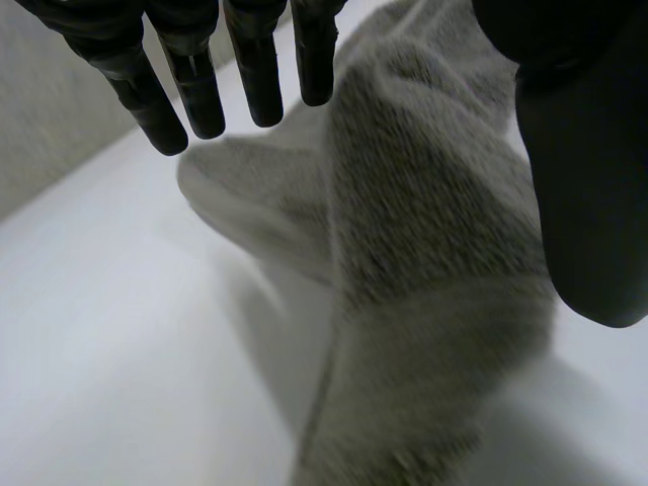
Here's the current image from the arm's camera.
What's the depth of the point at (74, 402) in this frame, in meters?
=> 0.256 meters
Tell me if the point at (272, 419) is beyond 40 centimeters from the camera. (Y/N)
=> N
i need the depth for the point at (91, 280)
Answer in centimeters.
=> 34.0 centimeters
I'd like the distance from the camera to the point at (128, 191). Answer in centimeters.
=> 44.8 centimeters
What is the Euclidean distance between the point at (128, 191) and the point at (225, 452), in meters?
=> 0.341 meters
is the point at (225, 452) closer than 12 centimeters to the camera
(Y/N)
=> N
